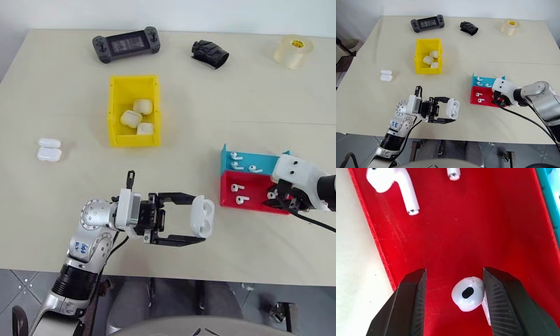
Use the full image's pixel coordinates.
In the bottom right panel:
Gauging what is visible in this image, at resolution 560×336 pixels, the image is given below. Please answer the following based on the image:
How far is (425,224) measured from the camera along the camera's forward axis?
0.118 meters

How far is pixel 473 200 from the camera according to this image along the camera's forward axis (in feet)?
0.391

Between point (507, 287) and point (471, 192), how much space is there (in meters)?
0.067

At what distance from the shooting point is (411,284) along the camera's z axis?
76 mm

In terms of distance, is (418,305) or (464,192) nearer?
(418,305)

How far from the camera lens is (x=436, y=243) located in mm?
119

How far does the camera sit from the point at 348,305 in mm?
117

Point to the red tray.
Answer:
[488, 202]

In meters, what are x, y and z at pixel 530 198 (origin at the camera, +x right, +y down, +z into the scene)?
(0.037, -0.024, 0.092)

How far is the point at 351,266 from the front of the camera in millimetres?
117

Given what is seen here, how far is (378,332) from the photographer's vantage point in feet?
0.198

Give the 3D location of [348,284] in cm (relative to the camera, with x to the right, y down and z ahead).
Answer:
(-5.9, 1.9, 11.7)

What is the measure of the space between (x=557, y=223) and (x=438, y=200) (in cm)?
6.3

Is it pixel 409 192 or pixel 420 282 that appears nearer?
pixel 420 282

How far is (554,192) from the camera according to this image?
112 millimetres

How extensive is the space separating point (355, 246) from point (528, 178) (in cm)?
9.8

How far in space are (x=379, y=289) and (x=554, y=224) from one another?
0.098 metres
